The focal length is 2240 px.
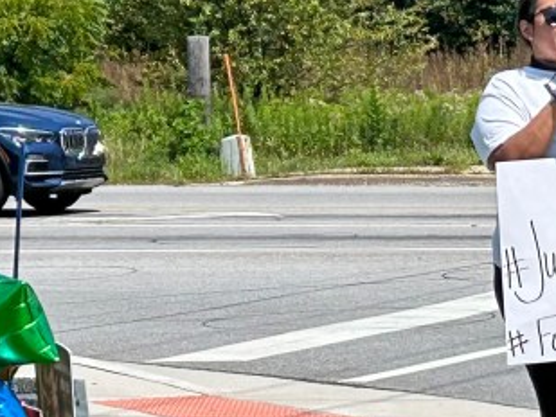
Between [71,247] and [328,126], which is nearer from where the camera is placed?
[71,247]

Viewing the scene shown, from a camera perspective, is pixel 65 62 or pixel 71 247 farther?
pixel 65 62

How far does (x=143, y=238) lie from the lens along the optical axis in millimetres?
20116

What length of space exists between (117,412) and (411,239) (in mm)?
8835

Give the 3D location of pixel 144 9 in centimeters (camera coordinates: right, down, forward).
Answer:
(-241, -360, 4082)

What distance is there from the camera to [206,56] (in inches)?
1209

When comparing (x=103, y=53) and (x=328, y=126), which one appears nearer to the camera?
(x=328, y=126)

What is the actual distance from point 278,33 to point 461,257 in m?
20.9

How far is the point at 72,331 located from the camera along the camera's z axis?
14052 millimetres

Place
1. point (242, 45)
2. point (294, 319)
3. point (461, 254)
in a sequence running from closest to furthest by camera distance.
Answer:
point (294, 319), point (461, 254), point (242, 45)

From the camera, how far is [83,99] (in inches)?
1334

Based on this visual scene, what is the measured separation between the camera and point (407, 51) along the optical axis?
40.3 m

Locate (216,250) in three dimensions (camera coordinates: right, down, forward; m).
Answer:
(-0.51, 0.35, 18.64)

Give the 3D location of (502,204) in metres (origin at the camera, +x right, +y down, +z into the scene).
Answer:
(0.67, -0.01, 6.72)

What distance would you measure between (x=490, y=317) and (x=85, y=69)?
2016 cm

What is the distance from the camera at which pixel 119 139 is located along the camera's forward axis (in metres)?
31.1

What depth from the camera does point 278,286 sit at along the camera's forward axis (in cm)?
1603

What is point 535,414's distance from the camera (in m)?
10.6

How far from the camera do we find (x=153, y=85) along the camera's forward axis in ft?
128

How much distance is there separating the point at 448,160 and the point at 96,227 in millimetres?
9383

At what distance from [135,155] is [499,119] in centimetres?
2392

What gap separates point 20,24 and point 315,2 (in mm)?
6354

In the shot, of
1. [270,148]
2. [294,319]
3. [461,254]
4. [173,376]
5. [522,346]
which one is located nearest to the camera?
[522,346]
